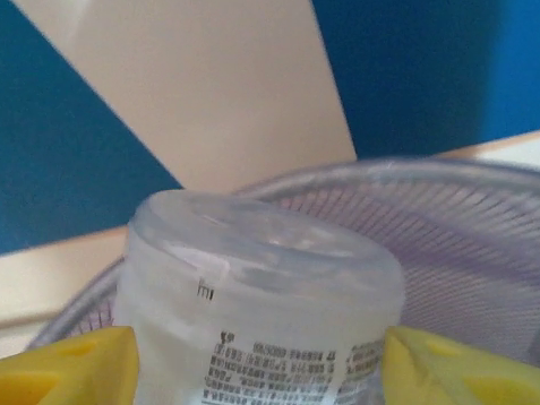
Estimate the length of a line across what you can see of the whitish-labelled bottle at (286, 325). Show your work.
Real span: about 5.6 cm
Opposite edges: (131, 325), (387, 325)
Span in the image = 387 - 131 = 256 px
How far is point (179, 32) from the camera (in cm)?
21.1
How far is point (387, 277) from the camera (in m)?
0.101
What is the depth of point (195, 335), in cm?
9.0
